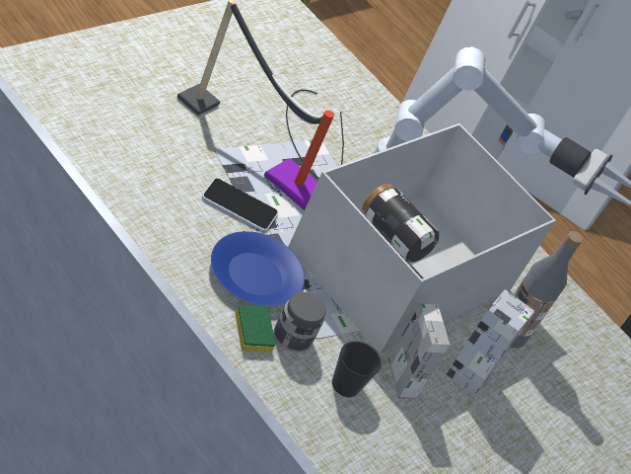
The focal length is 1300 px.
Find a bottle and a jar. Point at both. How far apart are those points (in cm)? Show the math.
Bottle: pixel (545, 284), depth ~ 252.8 cm
Jar: pixel (400, 222), depth ~ 251.4 cm
Gap in the image plane ~ 30.8 cm
Depth gap = 252.8 - 251.4 = 1.4 cm
Total distance = sqrt(gap in the image plane**2 + depth gap**2) = sqrt(30.8**2 + 1.4**2) = 30.8 cm
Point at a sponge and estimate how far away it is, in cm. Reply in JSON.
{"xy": [254, 329], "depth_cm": 243.3}
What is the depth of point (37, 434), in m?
2.665
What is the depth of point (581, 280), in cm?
411.0
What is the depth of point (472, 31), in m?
4.030
